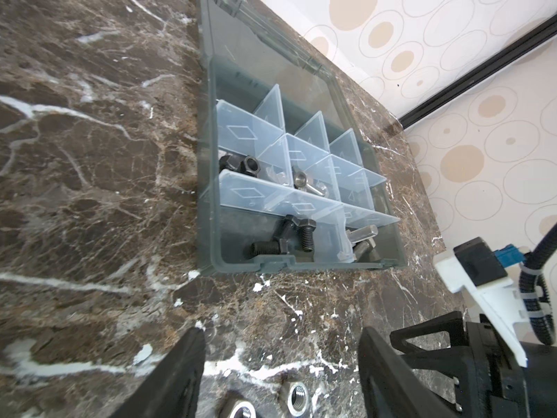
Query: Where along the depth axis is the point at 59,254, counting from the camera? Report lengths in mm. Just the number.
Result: 149
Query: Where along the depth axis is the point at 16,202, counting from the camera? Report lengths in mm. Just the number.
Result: 145
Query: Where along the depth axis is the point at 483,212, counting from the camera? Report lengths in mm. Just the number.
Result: 629
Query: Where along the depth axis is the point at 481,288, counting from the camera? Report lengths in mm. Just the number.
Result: 200
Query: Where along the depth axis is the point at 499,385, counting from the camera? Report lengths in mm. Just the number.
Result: 181
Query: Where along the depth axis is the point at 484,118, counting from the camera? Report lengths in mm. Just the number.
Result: 660
